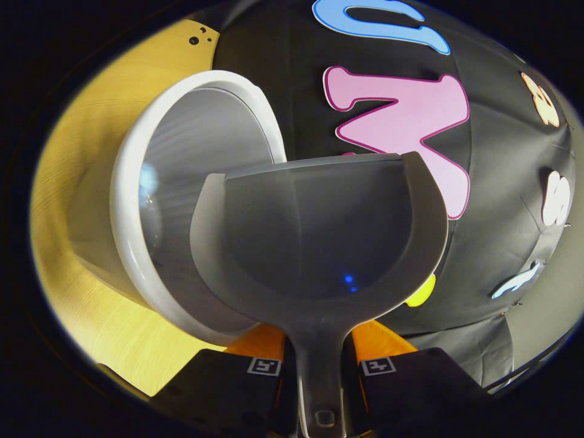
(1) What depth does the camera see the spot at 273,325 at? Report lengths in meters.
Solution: 0.10 meters.
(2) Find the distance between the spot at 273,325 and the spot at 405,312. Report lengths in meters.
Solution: 0.67 meters.
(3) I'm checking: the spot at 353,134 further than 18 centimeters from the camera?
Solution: Yes.
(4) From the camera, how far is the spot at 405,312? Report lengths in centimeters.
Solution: 53 centimeters.
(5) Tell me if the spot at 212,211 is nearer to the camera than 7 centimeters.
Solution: No.
